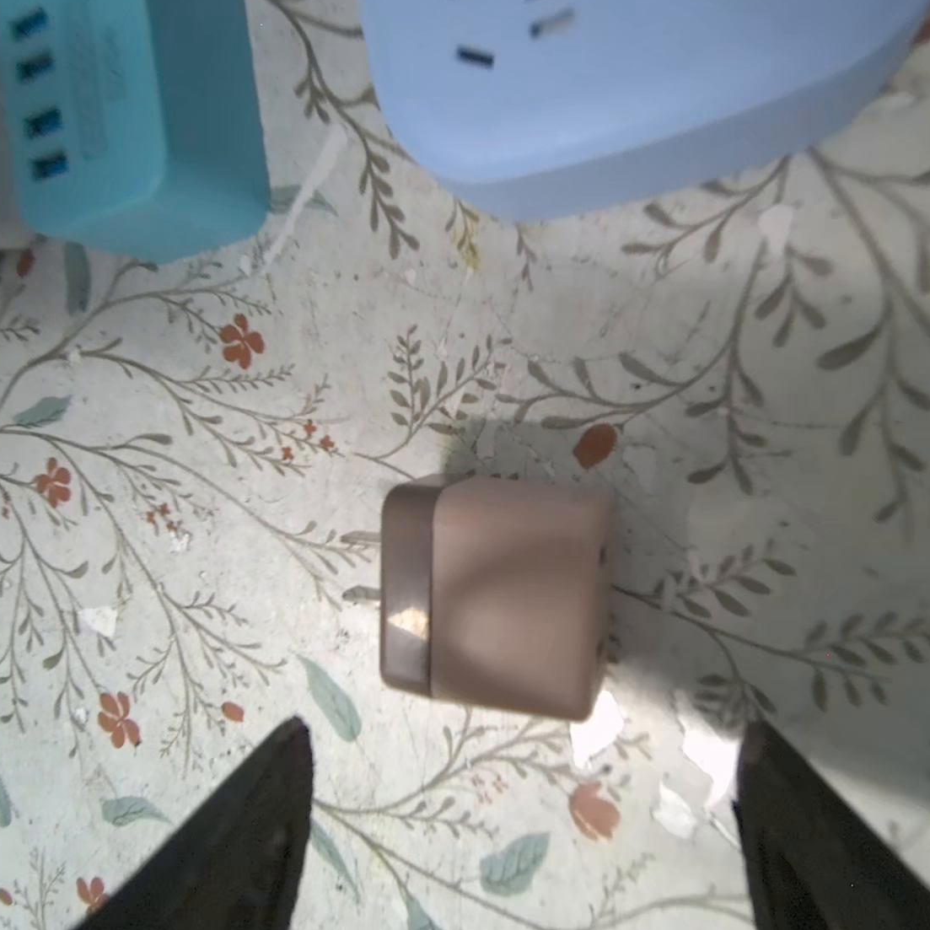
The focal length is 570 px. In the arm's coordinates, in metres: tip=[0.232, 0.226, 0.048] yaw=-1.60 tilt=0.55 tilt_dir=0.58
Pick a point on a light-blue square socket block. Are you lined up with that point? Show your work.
Light-blue square socket block: pixel (119, 13)
Where the gripper would land: (545, 706)
Gap right in the image ≈ -0.093 m
Gap up in the image ≈ 0.134 m
Image right, in the arm's axes = (cos(yaw), sin(yaw)) = (cos(-1.60), sin(-1.60)) = (-0.029, -1.000)
Image up, in the arm's axes = (-sin(yaw), cos(yaw)) = (1.000, -0.029)
Move = gap right × image right + gap up × image up = -0.093 × (-0.029, -1.000) + 0.134 × (1.000, -0.029) = (0.137, 0.089) m
Target = tip + move = (0.232, 0.226) + (0.137, 0.089) = (0.369, 0.315) m
Length of the move = √(0.137² + 0.089²) = 0.163 m
Lined up (within 0.02 m)? 0.163 ≥ 0.02, so no
